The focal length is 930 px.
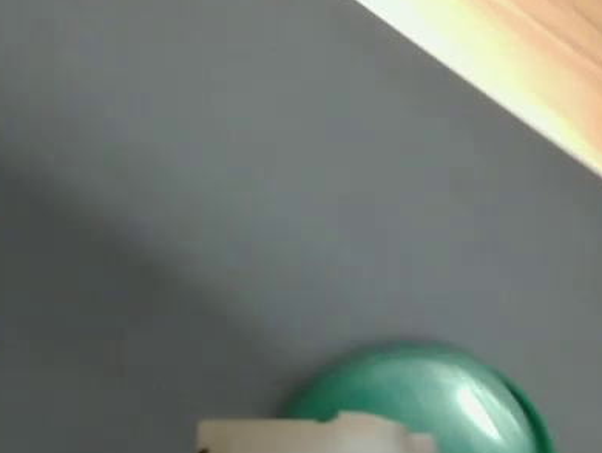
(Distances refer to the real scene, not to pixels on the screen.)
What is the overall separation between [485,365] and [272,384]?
0.215ft

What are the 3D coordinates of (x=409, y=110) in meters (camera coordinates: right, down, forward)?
(0.032, -0.034, 0.277)

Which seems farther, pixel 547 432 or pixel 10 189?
pixel 547 432

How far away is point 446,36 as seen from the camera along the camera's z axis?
0.28 meters

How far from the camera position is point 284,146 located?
27.3cm

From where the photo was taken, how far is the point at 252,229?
0.28 metres

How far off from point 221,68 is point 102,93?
3.4 centimetres

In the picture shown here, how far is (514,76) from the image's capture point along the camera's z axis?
28.0cm

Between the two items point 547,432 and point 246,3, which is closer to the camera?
point 246,3

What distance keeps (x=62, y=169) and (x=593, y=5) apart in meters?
0.16

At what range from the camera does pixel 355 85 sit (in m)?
0.27

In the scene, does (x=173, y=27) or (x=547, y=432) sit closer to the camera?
(x=173, y=27)

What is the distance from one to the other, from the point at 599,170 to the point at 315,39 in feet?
0.31

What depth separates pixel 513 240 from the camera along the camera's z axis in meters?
0.29

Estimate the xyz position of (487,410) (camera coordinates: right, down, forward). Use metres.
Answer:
(0.057, 0.056, 0.290)

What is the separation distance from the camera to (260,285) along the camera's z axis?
27.8 cm

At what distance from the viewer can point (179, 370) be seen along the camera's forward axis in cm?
27.9

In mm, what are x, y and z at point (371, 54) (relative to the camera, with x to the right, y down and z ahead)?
(21, -50, 273)

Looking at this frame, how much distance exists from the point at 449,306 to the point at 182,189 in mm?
88

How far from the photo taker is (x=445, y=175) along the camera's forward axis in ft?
0.92

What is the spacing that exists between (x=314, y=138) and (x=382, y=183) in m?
0.03
